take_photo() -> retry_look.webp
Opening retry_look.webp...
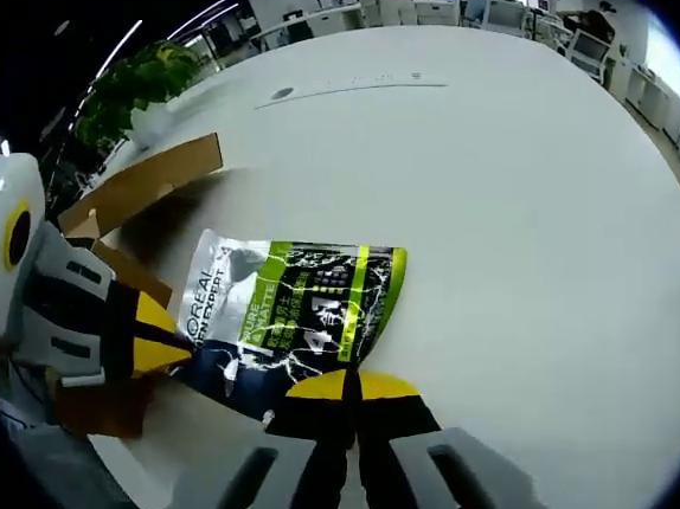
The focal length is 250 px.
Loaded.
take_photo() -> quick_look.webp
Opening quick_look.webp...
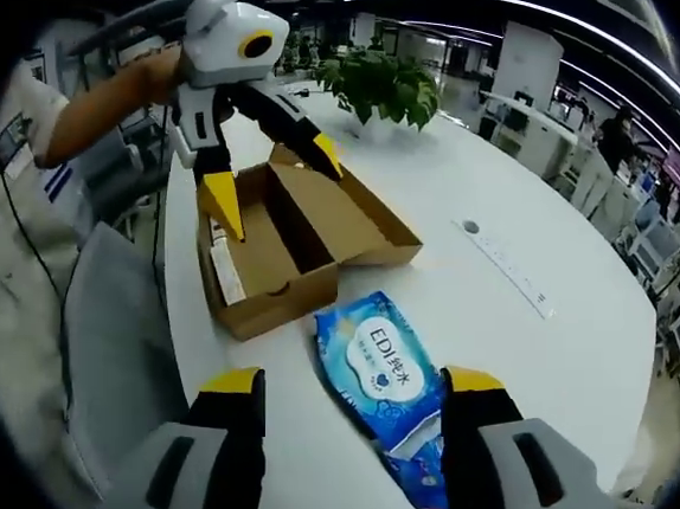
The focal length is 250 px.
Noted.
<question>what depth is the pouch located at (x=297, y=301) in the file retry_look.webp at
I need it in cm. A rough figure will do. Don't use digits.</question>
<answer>fifteen centimetres</answer>
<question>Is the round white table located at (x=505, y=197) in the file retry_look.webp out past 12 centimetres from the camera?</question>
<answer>yes</answer>
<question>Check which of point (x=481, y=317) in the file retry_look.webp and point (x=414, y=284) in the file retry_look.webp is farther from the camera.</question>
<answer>point (x=414, y=284) in the file retry_look.webp</answer>
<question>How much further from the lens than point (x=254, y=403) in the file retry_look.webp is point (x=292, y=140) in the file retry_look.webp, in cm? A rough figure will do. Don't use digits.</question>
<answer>twelve centimetres</answer>
